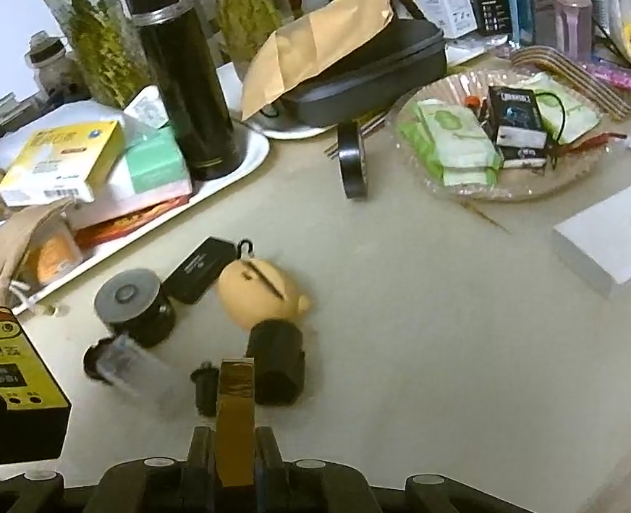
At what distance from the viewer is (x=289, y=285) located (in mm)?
398

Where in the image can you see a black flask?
(186, 76)

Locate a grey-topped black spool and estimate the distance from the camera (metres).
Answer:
(135, 307), 0.401 metres

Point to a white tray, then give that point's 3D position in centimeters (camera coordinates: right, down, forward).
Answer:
(240,163), at (-8.1, -10.4, 59.5)

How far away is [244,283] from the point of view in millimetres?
393

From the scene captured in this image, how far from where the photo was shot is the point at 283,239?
493 millimetres

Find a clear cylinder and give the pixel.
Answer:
[132,369]

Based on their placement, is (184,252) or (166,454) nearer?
(166,454)

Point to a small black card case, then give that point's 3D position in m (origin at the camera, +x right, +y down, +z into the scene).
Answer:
[200, 271], at (-0.098, 0.013, 0.457)

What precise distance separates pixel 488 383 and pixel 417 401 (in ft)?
0.162

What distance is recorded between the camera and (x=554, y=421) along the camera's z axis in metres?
0.312

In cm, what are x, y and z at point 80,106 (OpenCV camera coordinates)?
(-27.4, -18.7, 59.1)

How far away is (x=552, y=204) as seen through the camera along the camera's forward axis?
1.504 ft

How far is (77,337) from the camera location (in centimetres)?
44.6

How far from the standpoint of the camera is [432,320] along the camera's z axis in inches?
15.42

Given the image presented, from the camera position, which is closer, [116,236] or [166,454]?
[166,454]

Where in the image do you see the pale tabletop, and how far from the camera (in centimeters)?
[421,329], 38.7 centimeters

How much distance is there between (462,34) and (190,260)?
532mm

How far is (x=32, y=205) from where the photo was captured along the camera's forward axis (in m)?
0.495

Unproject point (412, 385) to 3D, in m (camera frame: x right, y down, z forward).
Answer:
(0.067, 0.085, 0.354)

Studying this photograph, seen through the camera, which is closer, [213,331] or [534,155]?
[213,331]

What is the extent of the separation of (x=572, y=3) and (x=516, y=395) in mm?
528

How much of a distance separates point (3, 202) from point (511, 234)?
1.647 ft
